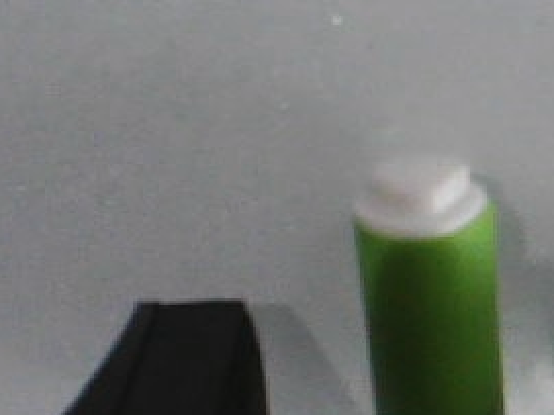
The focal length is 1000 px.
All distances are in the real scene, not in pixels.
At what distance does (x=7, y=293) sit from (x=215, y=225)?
2.8 cm

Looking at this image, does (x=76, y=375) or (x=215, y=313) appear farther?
(x=76, y=375)

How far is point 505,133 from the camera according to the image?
0.382 feet

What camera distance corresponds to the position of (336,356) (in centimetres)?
12.9

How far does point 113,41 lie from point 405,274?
0.04 meters

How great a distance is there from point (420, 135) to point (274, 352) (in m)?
0.03

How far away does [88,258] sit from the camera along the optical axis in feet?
0.42

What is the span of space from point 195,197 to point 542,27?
1.82 inches

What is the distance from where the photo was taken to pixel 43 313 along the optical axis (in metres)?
0.13

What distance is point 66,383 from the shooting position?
0.14 meters

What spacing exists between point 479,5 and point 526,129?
0.63 inches

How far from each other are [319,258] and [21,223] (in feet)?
0.12

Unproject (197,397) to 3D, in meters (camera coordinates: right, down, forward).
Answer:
(-0.007, 0.017, 0.096)

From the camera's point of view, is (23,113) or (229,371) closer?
(229,371)

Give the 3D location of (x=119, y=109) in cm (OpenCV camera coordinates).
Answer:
(-1.8, -1.2, 12.1)

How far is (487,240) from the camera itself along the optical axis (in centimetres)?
11.6

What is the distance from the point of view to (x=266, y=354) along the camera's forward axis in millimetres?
130

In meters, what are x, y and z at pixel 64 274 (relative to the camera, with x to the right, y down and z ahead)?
(-0.026, 0.008, 0.130)

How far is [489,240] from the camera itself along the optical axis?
0.12m

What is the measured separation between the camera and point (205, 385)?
98 millimetres
